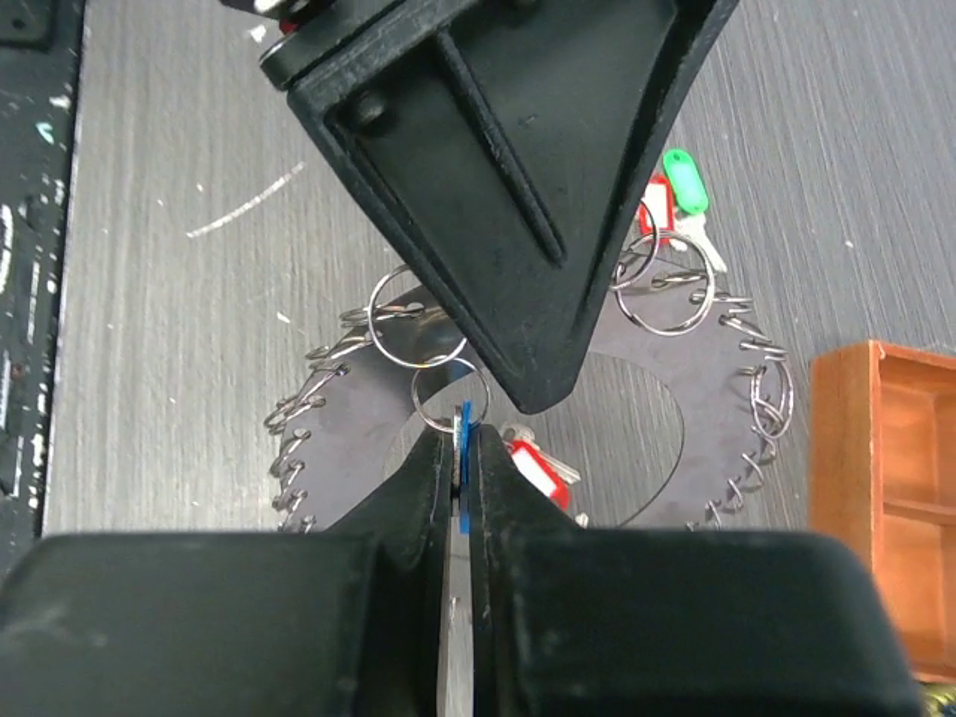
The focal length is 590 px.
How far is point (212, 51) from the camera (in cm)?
35.9
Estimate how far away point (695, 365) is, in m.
0.15
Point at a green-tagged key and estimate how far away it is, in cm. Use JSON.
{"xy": [681, 172], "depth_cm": 38.8}
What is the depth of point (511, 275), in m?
0.11
